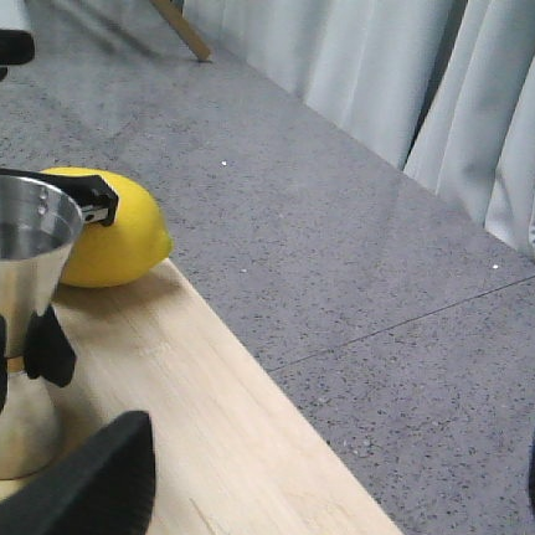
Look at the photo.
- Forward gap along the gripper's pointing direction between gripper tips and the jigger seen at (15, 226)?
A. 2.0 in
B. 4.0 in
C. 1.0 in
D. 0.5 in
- B
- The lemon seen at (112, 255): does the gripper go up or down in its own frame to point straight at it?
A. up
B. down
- B
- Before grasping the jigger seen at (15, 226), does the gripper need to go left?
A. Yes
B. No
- A
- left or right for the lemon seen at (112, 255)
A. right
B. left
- B
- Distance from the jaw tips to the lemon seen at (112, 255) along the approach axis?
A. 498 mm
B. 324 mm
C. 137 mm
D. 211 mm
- D
